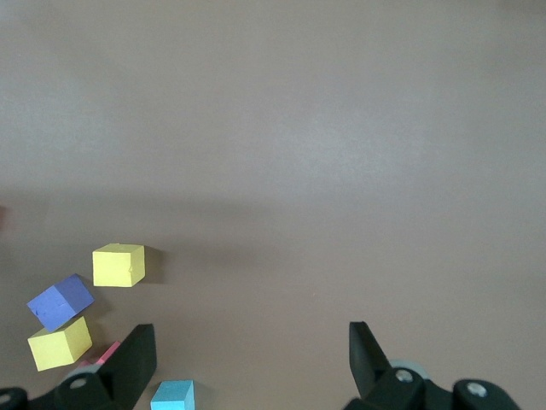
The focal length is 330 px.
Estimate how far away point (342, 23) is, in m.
0.551
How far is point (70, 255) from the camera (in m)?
0.596
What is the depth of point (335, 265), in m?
0.593
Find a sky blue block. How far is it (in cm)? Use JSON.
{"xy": [172, 396], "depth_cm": 57.4}
